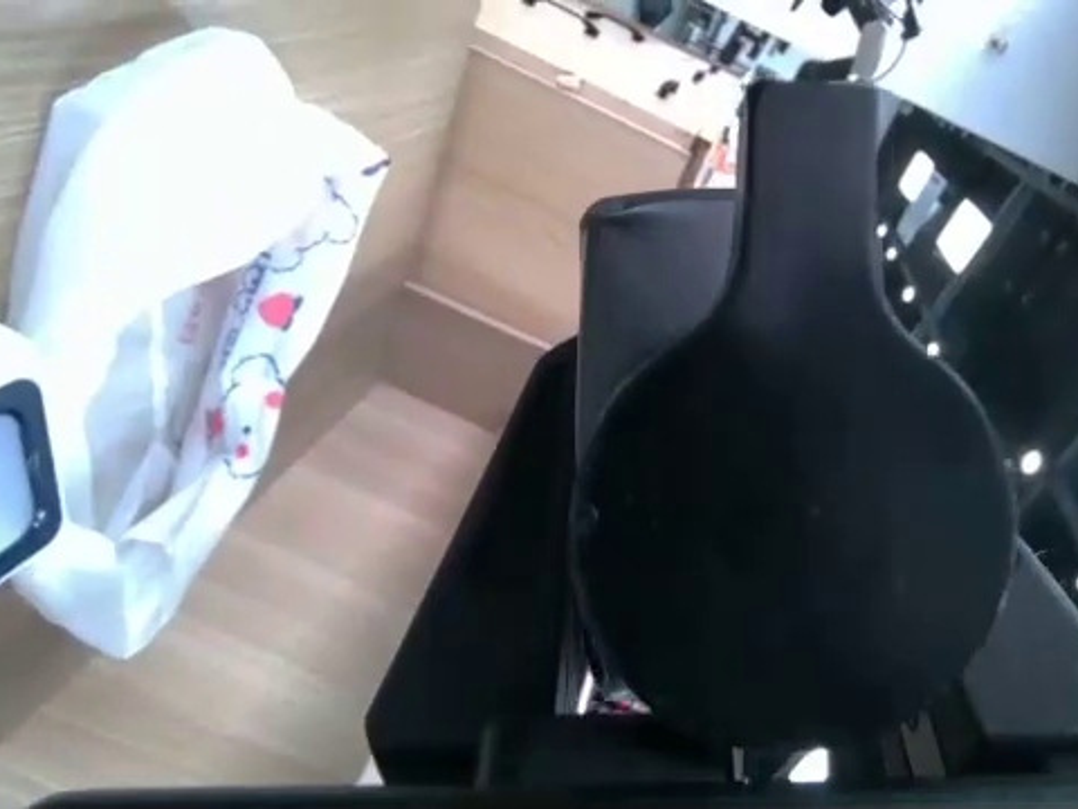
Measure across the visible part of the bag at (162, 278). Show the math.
Real size ≈ 30.5 cm
Endpoints: (26, 596), (262, 45)
Apparent size = √((262 − 26)² + (596 − 45)²) = 599 px
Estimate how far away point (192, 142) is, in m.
0.331
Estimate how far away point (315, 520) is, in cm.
73.3
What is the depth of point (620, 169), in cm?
79.7
